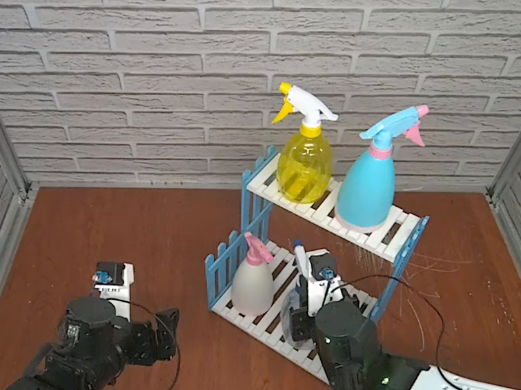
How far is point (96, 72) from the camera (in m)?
1.026
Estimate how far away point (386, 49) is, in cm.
98.7
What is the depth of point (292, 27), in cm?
95.4
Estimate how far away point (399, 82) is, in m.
1.046
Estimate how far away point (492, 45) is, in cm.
97.7
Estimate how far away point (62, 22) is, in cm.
94.5
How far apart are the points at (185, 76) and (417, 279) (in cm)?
65.0
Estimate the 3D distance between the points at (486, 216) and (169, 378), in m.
0.827
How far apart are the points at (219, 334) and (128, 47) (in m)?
0.592
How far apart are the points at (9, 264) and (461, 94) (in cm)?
105.0
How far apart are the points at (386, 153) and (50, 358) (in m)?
0.503
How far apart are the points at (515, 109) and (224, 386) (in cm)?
85.6
